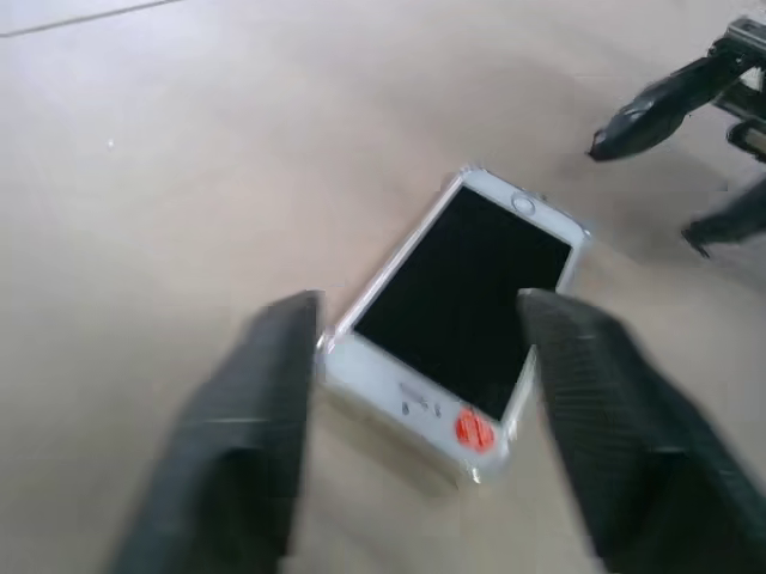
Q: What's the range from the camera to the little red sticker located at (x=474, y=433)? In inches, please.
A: 4.8 in.
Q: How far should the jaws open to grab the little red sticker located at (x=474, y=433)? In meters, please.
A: 0.010 m.
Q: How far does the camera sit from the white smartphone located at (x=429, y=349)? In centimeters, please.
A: 13.6 cm.
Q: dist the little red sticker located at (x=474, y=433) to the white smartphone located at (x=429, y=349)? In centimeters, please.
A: 2.6 cm.
